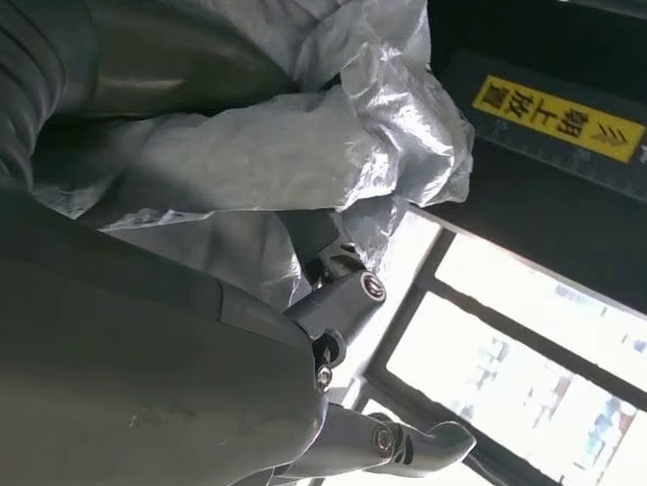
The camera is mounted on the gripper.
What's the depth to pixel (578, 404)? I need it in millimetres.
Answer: 2086
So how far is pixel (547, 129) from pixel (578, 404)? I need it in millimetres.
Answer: 2232
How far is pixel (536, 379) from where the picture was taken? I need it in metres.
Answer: 2.205
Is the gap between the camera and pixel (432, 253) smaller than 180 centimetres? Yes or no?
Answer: no
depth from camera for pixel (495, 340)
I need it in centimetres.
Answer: 234.2
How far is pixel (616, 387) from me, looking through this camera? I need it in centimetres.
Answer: 202.1
